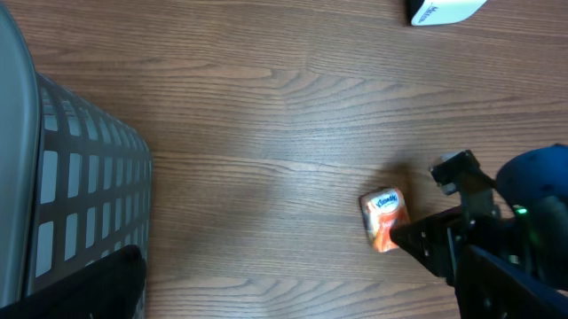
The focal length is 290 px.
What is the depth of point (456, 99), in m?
0.418
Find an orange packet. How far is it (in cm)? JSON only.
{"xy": [383, 205], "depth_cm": 37.7}
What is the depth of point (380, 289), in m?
0.405
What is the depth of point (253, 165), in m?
0.390
